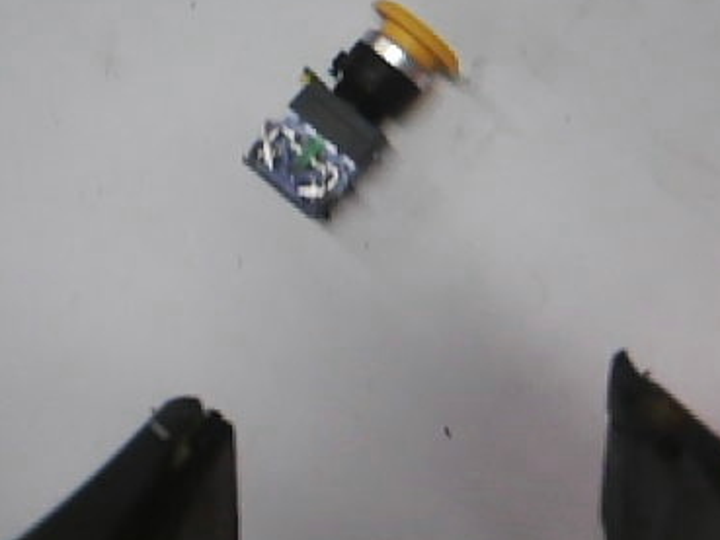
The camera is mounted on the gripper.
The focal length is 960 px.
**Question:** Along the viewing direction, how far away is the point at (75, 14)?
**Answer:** 0.354 meters

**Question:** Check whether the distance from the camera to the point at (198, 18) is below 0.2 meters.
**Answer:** No

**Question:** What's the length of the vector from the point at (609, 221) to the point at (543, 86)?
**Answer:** 0.055 meters

